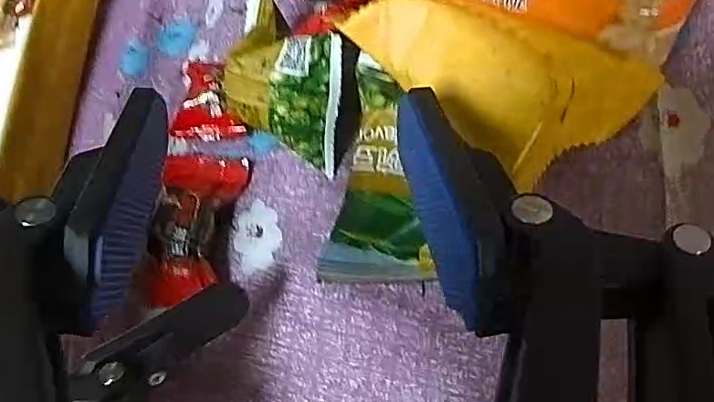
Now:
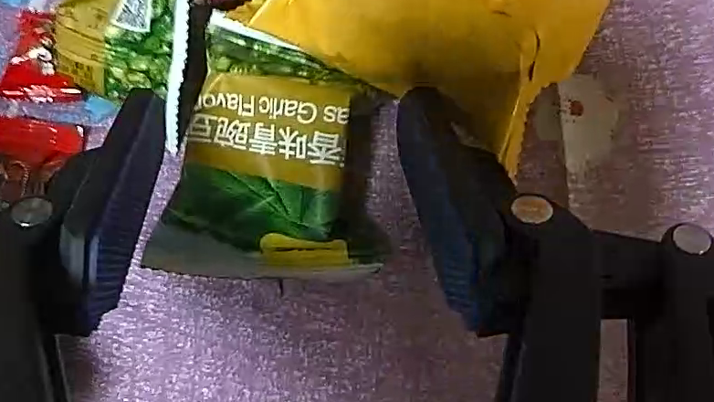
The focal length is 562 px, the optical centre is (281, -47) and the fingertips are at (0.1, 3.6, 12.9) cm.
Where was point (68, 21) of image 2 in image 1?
[235, 69]
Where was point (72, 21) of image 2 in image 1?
[239, 68]
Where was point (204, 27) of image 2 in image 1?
[355, 68]
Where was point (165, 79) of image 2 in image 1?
[323, 114]
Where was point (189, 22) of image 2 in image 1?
[342, 64]
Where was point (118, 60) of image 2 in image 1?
[281, 100]
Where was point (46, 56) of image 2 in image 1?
[214, 99]
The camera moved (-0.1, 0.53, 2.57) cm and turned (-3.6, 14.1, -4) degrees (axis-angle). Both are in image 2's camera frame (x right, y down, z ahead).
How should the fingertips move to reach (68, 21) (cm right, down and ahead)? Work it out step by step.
Same point in image 1: (235, 69)
Lens distortion: too large to triangulate
Depth ≈ 15.5 cm
Right of the camera ≈ -6.2 cm
Down from the camera ≈ 2.0 cm
From the fingertips = (right, down, depth) - fingertips = (-6.2, 2.0, 15.5) - (0.1, 3.6, 12.9) = (-6.3, -1.6, 2.6) cm
Between the fingers? no
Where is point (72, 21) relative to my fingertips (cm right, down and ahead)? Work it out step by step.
Same point in image 1: (239, 68)
Lens distortion: too large to triangulate
Depth ≈ 15.4 cm
Right of the camera ≈ -6.0 cm
Down from the camera ≈ 2.0 cm
From the fingertips = (right, down, depth) - fingertips = (-6.0, 2.0, 15.4) - (0.1, 3.6, 12.9) = (-6.1, -1.6, 2.5) cm
Between the fingers? no
